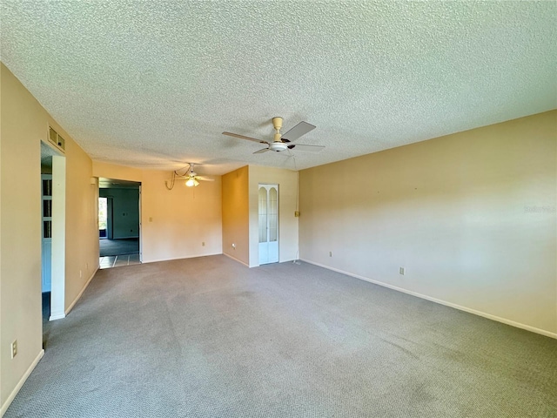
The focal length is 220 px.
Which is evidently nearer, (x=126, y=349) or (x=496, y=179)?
(x=126, y=349)

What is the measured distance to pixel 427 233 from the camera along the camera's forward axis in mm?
3631

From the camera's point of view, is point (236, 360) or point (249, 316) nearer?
point (236, 360)

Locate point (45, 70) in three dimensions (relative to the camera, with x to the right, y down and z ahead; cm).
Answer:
(-180, -108, 174)

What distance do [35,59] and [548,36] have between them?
3497 mm

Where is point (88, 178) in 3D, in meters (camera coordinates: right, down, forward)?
(-3.81, -0.60, 4.49)

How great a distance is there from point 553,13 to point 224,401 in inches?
129

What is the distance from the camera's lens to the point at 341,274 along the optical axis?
16.3ft

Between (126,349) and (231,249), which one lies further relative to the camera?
(231,249)

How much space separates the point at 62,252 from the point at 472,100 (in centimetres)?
528

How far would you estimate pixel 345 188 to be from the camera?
5.01 m

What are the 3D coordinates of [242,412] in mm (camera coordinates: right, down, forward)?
(-260, 1462, 1612)

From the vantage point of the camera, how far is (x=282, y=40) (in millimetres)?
1452

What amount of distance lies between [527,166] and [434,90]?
1799 mm

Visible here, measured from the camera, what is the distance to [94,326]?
2773mm

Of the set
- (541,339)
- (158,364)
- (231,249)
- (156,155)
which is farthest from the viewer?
(231,249)

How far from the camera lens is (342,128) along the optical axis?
3.06m

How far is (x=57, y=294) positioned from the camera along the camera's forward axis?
3.01 m

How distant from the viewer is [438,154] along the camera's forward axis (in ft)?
11.5

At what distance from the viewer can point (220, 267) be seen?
5582mm

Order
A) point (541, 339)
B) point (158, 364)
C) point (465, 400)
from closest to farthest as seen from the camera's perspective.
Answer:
point (465, 400), point (158, 364), point (541, 339)

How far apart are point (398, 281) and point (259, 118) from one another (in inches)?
143

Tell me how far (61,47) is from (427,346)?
160 inches
